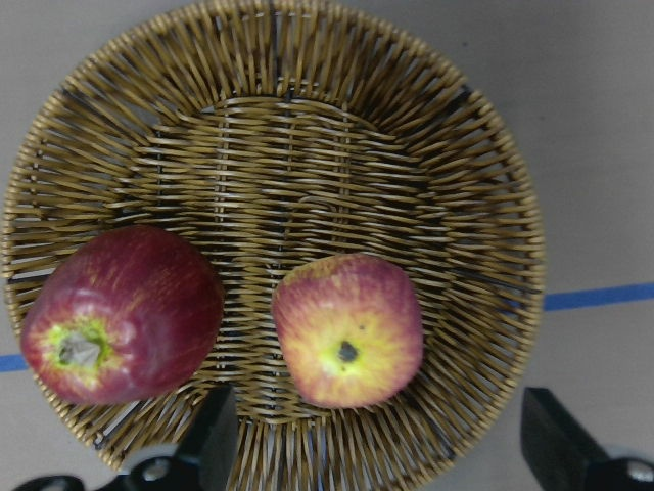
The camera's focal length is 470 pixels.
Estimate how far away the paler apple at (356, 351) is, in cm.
20.1
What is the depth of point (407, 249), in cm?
25.6
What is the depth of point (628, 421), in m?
0.284
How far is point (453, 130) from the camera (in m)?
0.223
